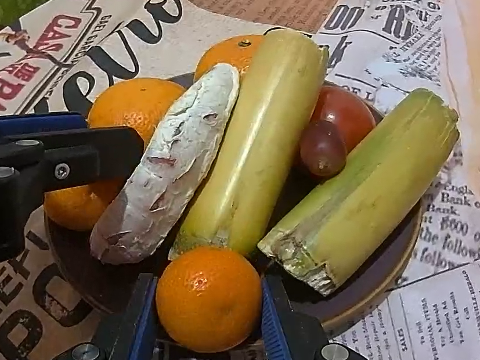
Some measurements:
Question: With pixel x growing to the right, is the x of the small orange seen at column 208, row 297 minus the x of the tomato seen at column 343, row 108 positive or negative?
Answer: negative

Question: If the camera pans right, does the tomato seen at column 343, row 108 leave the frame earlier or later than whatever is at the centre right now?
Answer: later

